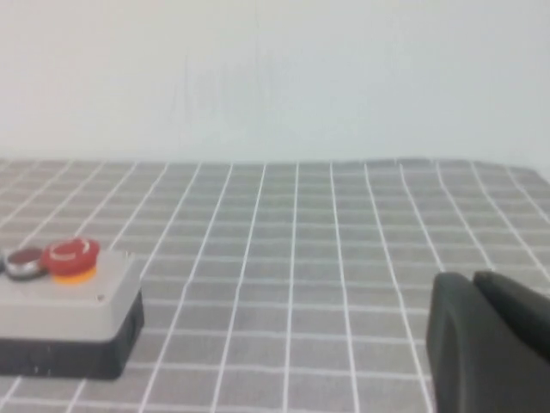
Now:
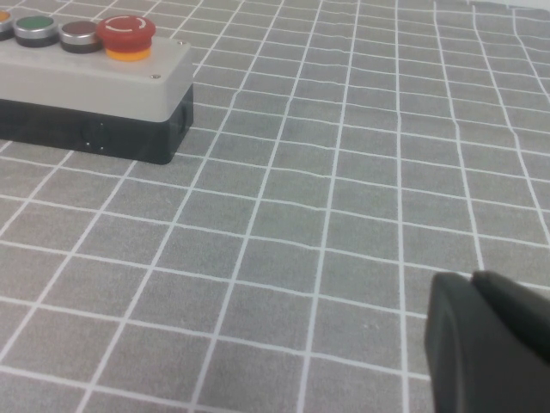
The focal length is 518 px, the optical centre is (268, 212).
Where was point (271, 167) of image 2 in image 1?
[225, 367]
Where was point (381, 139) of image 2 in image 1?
[331, 316]
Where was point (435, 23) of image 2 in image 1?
[368, 185]
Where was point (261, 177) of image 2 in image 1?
[215, 381]
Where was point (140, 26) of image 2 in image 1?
[84, 249]
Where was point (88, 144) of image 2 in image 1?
[35, 369]
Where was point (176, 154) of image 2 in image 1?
[127, 364]
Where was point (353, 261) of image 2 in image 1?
out of view
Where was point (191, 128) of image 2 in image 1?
[142, 331]
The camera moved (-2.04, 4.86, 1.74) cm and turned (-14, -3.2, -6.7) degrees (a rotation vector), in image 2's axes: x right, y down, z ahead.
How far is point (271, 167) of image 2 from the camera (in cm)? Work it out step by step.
Match in image 1: (225, 367)
Lens distortion: small
Corrected for the turn = (225, 367) rotated by (14, 3.2, 6.7) degrees = (245, 232)
Parallax in y = 232 - 167 = 65 px
Pixels from centre = 232 - 212 = 20 px
Depth = (focal length * move down - pixels from centre * move ahead) / parallax = (518 * 4.86 - 20 * 1.74) / 65 = (2517.48 - 34.8) / 65 = 2482.68 / 65 = 38.2 cm
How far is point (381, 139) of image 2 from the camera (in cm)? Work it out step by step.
Match in image 1: (331, 316)
Lens distortion: small
Corrected for the turn = (331, 316) rotated by (14, 3.2, 6.7) degrees = (354, 197)
Parallax in y = 197 - 139 = 58 px
Pixels from centre = 197 - 212 = -15 px
Depth = (focal length * move down - pixels from centre * move ahead) / parallax = (518 * 4.86 - (-15) * 1.74) / 58 = (2517.48 - (-26.1)) / 58 = 2543.58 / 58 = 43.9 cm
